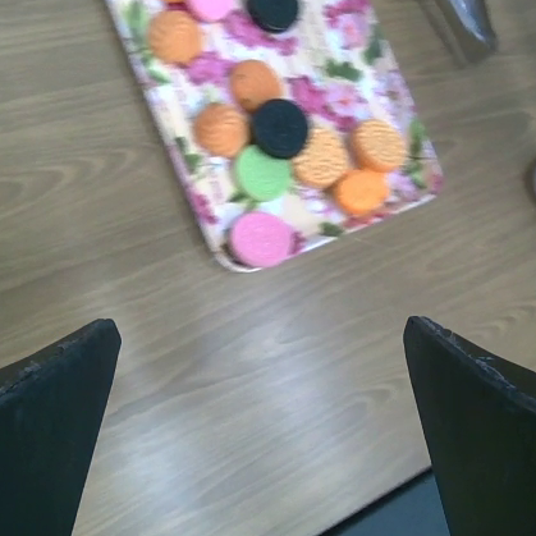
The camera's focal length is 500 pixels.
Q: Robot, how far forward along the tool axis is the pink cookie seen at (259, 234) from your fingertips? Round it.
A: For the fingertips to be even with the pink cookie seen at (259, 234), the arm must advance 17 centimetres.
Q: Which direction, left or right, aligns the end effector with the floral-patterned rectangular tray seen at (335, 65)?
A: To reach the floral-patterned rectangular tray, the hand has to go right.
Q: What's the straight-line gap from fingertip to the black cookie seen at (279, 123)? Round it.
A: The separation between the fingertips and the black cookie seen at (279, 123) measures 25 centimetres.
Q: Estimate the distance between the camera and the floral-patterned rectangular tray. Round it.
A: The depth of the floral-patterned rectangular tray is 42 centimetres.
